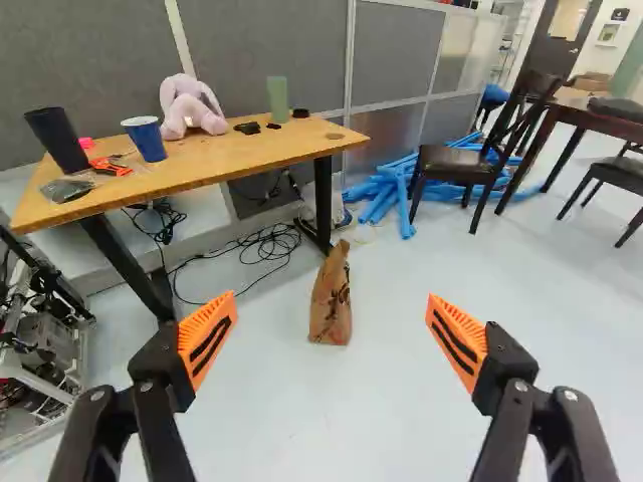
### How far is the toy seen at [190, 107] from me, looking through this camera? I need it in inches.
approximately 35.2 inches

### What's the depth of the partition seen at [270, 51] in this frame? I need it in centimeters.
approximately 111.2 centimeters

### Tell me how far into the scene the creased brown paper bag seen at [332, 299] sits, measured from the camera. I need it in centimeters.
approximately 89.8 centimeters

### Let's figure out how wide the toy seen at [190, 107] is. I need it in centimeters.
approximately 22.1 centimeters

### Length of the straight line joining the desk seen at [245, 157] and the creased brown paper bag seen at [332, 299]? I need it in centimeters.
approximately 57.6 centimeters

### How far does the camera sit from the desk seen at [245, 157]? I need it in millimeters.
approximately 783 millimeters

